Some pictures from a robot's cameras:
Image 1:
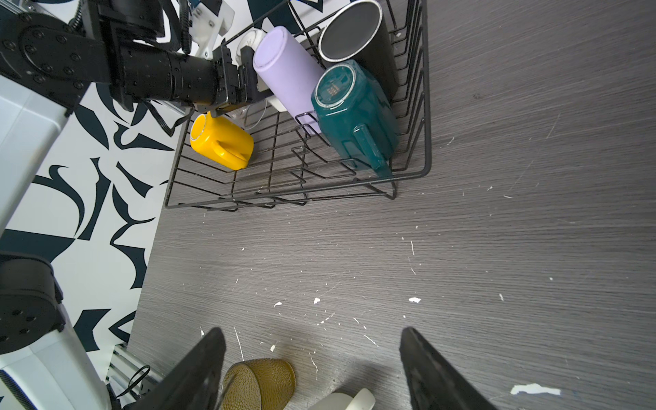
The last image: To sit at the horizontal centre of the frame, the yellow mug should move right.
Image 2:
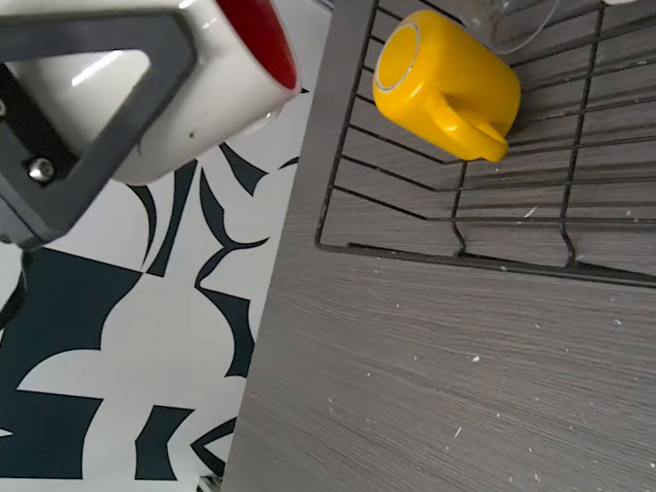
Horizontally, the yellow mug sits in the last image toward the right.
